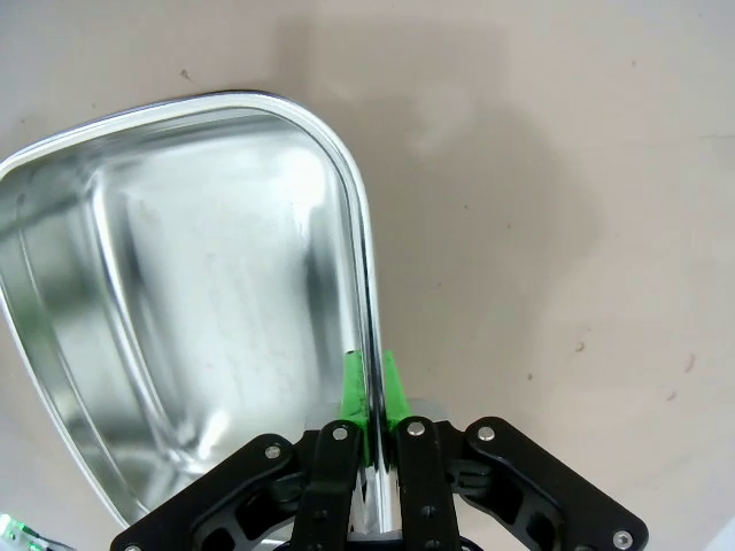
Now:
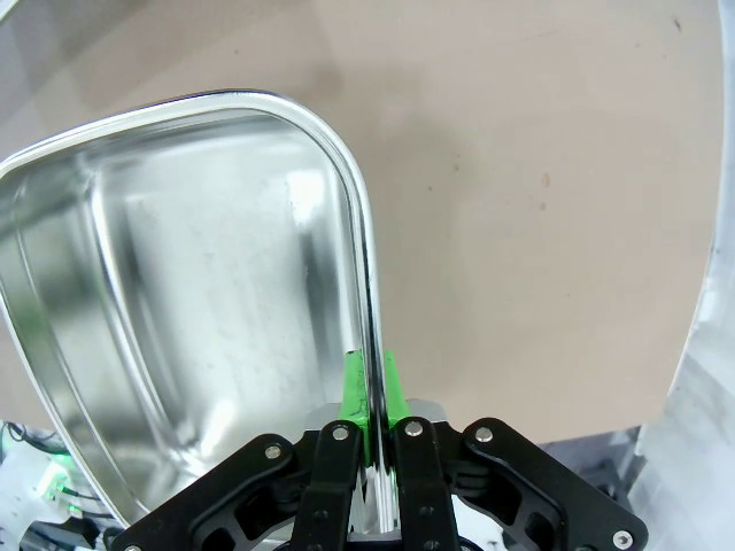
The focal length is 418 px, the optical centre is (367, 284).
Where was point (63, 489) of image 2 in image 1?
[23, 528]
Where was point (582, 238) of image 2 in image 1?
[700, 426]
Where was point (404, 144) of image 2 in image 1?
[508, 305]
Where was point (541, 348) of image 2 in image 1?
hidden
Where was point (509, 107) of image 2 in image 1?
[685, 252]
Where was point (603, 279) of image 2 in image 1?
[700, 465]
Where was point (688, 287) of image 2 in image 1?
out of view
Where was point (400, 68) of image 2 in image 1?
[530, 154]
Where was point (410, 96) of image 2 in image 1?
[538, 217]
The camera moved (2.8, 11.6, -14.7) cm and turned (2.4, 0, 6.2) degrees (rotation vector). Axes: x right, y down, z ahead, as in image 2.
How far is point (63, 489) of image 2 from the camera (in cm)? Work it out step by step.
In image 1: (23, 528)
Lens distortion: too large to triangulate
Depth by eye ≈ 59.0 cm
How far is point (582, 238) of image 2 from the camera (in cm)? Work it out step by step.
In image 1: (700, 426)
Lens distortion: too large to triangulate
Depth by eye ≈ 33.7 cm
